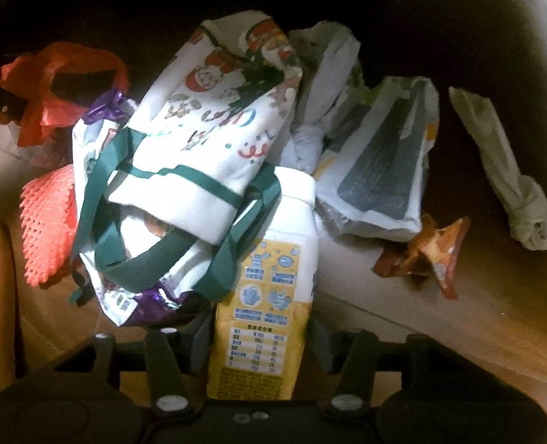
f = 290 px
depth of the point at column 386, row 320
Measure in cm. about 18.3 centimeters
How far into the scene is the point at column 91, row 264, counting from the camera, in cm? about 15.2 centimeters
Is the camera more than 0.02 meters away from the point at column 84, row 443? yep
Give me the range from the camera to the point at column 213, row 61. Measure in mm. about 188 millimeters
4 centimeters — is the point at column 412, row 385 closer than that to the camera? nope
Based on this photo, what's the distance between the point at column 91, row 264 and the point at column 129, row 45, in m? about 0.216 meters
